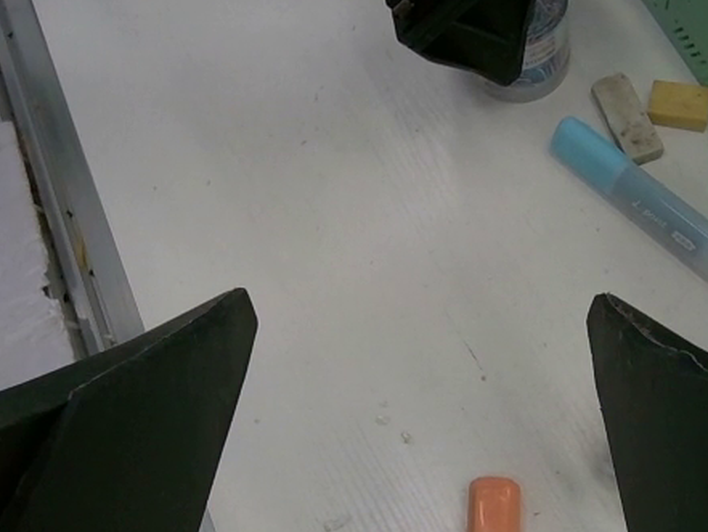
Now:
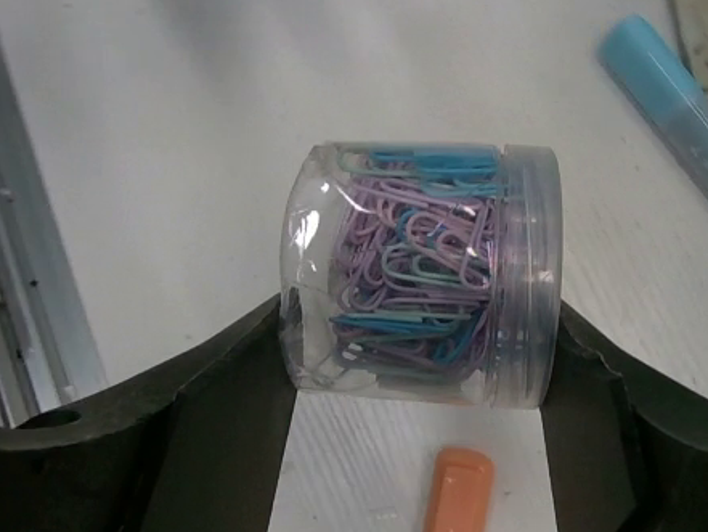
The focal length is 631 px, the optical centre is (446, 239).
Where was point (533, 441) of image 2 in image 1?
[551, 464]
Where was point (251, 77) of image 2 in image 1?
[291, 215]
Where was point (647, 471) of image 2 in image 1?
on the gripper
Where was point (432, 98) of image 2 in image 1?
[429, 206]
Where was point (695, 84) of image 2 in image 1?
[626, 156]
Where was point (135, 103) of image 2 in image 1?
[205, 248]
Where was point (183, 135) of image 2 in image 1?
[243, 265]
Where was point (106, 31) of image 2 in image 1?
[182, 201]
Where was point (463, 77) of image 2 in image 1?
[450, 187]
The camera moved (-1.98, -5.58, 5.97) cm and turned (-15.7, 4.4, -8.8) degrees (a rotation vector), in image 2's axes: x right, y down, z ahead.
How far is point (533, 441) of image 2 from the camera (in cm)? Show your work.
In image 1: (551, 464)
Lens distortion: small
Corrected for the turn = (551, 464) rotated by (15.7, -4.4, 8.8) degrees = (477, 291)
Parallax in y = 291 − 441 = -150 px
Pixels from centre = 291 − 239 = 52 px
Depth = (focal length × move down − pixels from centre × move ahead) ÷ parallax = (631 × (-5.58) − 52 × 5.97) ÷ (-150) = (-3520.98 − 310.44) ÷ (-150) = -3831.42 ÷ (-150) = 25.5 cm
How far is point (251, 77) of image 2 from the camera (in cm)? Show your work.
In image 1: (291, 215)
Lens distortion: small
Corrected for the turn = (291, 215) rotated by (15.7, -4.4, 8.8) degrees = (248, 3)
Parallax in y = 3 − 77 = -74 px
Pixels from centre = 3 − 239 = -236 px
Depth = (focal length × move down − pixels from centre × move ahead) ÷ parallax = (631 × (-5.58) − (-236) × 5.97) ÷ (-74) = (-3520.98 − (-1408.92)) ÷ (-74) = -2112.06 ÷ (-74) = 28.5 cm
